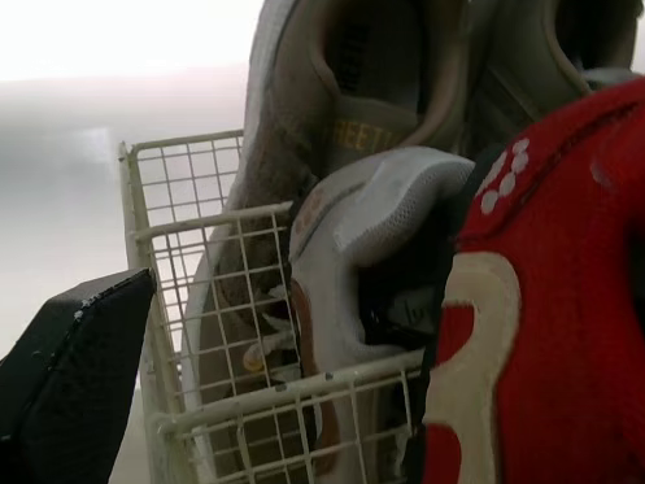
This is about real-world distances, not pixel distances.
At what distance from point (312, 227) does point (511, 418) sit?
88mm

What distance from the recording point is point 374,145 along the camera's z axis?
7.96 inches

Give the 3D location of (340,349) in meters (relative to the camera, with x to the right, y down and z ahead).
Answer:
(0.005, 0.028, 0.133)

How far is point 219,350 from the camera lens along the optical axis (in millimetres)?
207

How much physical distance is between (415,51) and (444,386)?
0.16 metres

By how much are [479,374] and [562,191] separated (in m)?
0.03

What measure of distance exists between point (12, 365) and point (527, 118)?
0.21m

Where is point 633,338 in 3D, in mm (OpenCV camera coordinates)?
(39, 12, 66)

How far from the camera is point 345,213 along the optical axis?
0.14 meters

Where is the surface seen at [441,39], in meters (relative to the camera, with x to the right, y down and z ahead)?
(0.047, -0.081, 0.205)

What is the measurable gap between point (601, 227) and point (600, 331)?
0.01 m

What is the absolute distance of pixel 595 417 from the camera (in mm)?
64

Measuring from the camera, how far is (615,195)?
0.07 m

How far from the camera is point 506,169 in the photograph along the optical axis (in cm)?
9.6

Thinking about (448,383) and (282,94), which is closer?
(448,383)

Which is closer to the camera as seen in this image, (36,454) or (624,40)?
(36,454)

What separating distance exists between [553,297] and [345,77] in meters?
0.15

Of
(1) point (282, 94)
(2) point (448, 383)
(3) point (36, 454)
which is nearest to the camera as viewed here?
(3) point (36, 454)

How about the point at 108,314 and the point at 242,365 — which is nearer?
the point at 108,314

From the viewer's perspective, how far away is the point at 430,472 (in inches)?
3.54

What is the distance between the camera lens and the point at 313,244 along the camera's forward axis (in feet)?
0.49

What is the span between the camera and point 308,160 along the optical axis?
0.20 m

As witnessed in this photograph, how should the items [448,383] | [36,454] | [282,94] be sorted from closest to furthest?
[36,454] < [448,383] < [282,94]
